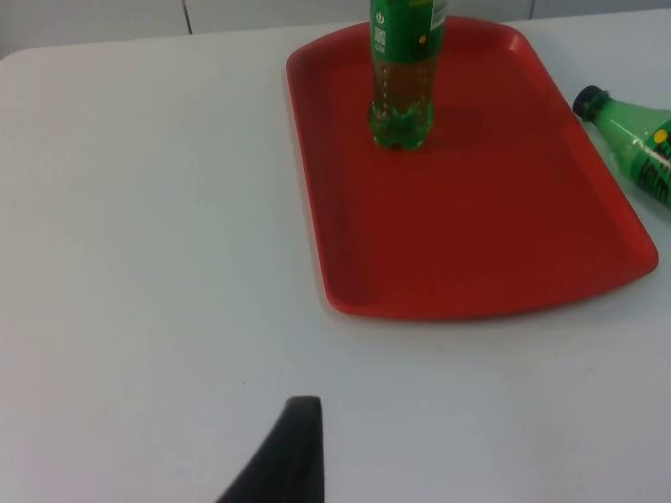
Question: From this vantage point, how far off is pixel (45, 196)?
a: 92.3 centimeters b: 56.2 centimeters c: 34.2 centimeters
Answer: b: 56.2 centimeters

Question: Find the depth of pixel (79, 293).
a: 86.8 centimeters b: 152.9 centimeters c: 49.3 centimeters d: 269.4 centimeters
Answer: c: 49.3 centimeters

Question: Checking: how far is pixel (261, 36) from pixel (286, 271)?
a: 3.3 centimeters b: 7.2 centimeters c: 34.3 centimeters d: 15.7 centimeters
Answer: c: 34.3 centimeters

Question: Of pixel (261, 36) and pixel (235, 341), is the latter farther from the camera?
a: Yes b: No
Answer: b: No

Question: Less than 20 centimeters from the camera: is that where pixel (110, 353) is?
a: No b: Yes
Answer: a: No

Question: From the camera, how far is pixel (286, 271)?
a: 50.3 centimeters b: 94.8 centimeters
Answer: a: 50.3 centimeters

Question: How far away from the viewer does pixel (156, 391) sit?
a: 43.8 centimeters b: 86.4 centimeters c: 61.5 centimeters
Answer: a: 43.8 centimeters

